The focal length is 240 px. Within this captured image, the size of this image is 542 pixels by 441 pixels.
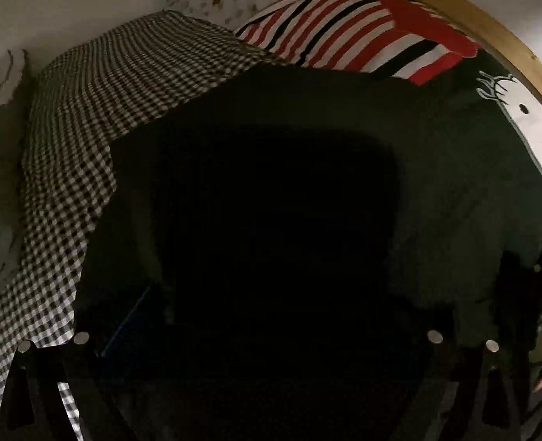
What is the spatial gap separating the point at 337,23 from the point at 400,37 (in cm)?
11.6

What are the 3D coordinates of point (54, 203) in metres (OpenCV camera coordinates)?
(-0.288, -0.024, 0.224)

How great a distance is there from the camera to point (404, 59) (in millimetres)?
262

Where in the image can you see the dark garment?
(301,197)

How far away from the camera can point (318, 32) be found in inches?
13.03

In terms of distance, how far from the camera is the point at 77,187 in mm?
236

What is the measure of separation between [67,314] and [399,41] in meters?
0.58

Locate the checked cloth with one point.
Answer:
(78, 150)

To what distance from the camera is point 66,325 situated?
0.537ft

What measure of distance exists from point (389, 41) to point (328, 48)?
0.11 meters

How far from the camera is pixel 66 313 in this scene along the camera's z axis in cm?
17.0

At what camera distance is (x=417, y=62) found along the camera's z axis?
0.25m

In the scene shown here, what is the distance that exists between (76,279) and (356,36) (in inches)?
20.66

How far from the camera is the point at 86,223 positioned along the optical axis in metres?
0.21

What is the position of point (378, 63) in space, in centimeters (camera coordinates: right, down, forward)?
(16.8, -23.9, 28.4)

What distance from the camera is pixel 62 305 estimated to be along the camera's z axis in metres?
0.17
